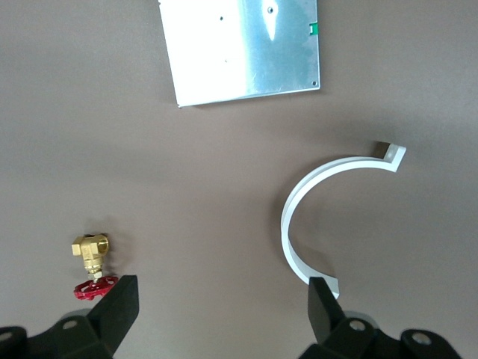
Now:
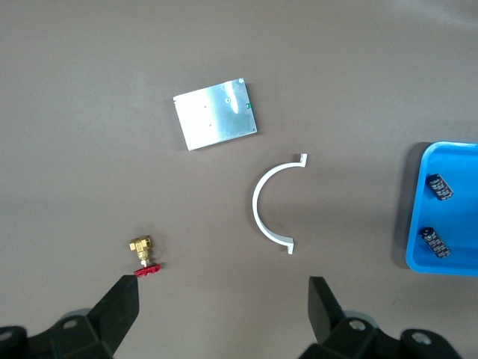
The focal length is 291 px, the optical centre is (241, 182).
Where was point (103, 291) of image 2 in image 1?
[38, 296]
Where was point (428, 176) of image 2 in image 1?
out of view
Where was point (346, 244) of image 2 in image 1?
[423, 303]
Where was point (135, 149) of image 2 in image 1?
[88, 87]
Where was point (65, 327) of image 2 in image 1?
on the gripper
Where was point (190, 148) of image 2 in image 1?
[181, 99]
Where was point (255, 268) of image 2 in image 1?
[266, 309]
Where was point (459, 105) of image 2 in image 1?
out of view
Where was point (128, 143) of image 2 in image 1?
[75, 74]
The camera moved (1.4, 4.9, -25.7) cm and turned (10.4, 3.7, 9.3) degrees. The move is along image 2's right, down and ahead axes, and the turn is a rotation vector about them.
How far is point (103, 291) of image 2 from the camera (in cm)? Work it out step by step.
In image 1: (38, 296)
Lens distortion: small
With the camera's turn undone = (38, 296) rotated by (-10.4, -3.7, -9.3) degrees = (14, 410)
Parallax in y = 410 - 291 = 119 px
Pixels from centre = 410 - 182 = 228 px
Depth = (focal length * move down - pixels from centre * move ahead) / parallax = (291 * 4.9 - 228 * (-25.7)) / 119 = (1425.9 - (-5859.6)) / 119 = 7285.5 / 119 = 61.2 cm
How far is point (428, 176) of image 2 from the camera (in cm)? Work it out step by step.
In image 1: out of view, so can't triangulate
Depth by eye: about 57.5 cm
